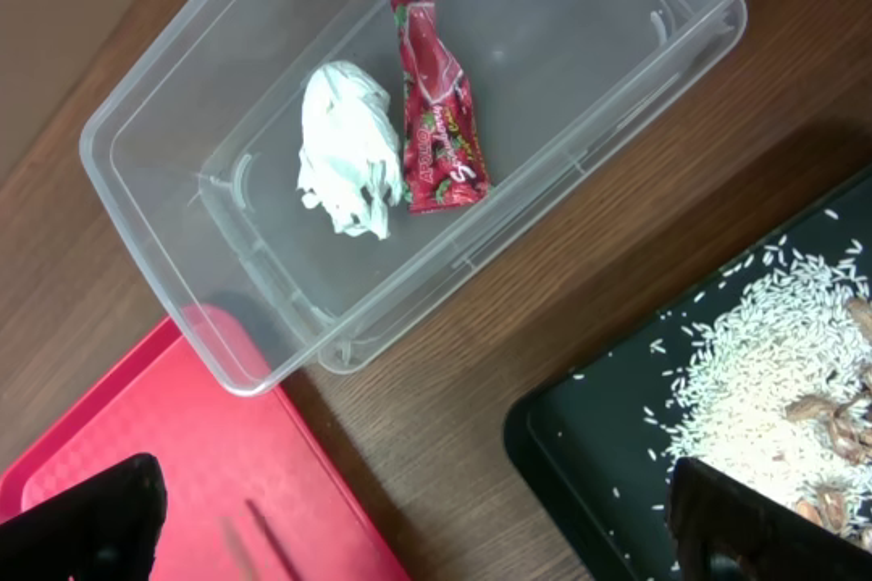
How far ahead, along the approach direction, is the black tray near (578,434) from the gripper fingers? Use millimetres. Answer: 171 mm
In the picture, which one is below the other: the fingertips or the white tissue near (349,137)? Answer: the fingertips
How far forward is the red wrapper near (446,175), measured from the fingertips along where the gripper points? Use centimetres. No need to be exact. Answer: 24 cm
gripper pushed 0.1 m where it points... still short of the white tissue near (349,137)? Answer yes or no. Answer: yes
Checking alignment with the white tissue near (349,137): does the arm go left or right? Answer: left
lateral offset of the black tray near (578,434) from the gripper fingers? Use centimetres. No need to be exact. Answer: 9 cm to the right
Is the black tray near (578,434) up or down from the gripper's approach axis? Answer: down
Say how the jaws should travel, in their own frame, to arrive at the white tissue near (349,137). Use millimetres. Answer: 41 mm to the left, 22 mm up and 255 mm forward
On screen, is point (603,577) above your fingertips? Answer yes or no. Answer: no
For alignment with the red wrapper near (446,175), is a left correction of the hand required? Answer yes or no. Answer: no
